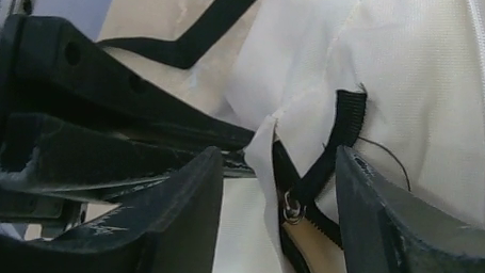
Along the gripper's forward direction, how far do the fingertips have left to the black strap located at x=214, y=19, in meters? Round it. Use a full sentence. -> In the pointing direction, the distance still to close between the jaws and the black strap located at x=214, y=19 is 0.19 meters.
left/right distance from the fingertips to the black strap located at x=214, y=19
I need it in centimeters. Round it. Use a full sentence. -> Laterally, the black strap located at x=214, y=19 lies away from the gripper tips by 5 centimeters left.
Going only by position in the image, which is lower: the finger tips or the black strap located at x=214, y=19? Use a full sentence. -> The finger tips are lower in the image.
